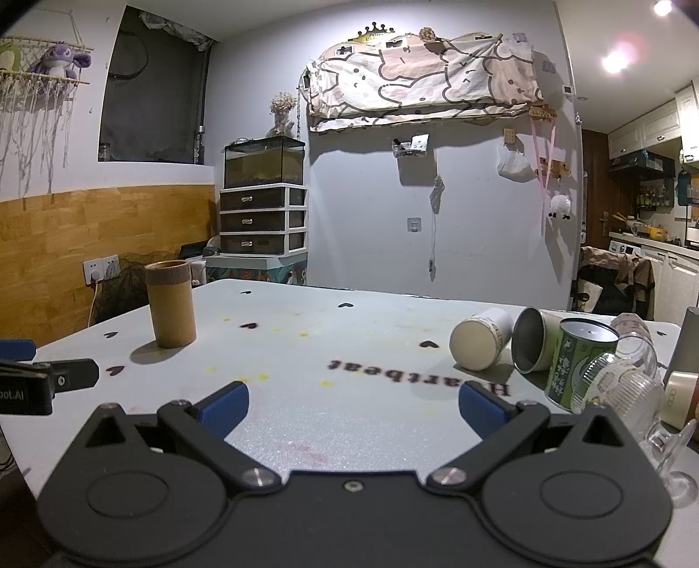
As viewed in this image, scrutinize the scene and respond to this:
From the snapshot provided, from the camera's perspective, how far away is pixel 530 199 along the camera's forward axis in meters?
1.037

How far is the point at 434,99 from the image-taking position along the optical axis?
40.07 inches

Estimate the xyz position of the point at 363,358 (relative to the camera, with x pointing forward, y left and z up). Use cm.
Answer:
(40.7, -0.8, -7.0)

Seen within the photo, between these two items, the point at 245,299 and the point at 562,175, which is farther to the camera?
the point at 562,175

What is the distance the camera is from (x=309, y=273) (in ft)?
4.645

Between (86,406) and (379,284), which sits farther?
(379,284)

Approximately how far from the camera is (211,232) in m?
1.495

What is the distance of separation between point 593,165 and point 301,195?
296.0cm

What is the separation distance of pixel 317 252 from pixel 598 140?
10.155 ft

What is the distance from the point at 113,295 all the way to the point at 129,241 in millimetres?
283

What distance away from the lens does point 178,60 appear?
3.608ft

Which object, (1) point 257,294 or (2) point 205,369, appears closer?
(2) point 205,369

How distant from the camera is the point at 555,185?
0.975 m

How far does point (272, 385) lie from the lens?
1.110 ft

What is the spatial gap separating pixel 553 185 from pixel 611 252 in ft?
1.346

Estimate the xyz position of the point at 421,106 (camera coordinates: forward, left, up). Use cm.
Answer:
(104.5, -24.2, 73.7)

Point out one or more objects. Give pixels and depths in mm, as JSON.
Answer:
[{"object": "white cup", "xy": [479, 343], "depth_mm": 355}]

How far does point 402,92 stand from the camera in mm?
1051
